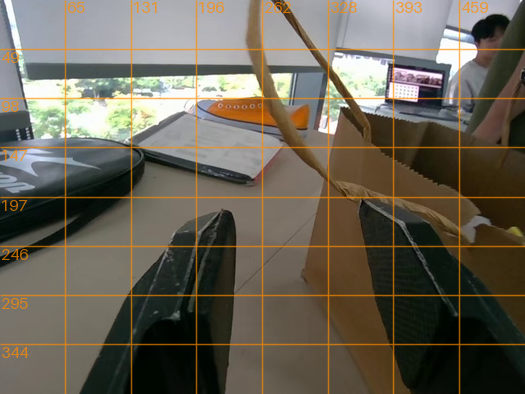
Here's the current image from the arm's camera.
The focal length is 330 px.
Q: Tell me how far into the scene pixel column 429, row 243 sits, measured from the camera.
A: 6.9 centimeters.
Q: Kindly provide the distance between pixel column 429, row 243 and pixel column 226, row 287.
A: 4.6 centimeters.
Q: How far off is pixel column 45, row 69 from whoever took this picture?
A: 58.7 centimeters.
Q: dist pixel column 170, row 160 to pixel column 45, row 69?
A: 31.8 centimeters.
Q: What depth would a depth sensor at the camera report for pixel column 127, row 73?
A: 72.5 centimeters.
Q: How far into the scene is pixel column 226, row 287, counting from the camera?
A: 7.5 centimeters.
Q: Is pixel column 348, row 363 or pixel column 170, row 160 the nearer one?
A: Pixel column 348, row 363.
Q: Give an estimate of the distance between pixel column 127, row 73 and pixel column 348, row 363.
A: 73.1 centimeters.
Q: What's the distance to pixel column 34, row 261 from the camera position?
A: 29.3 centimeters.
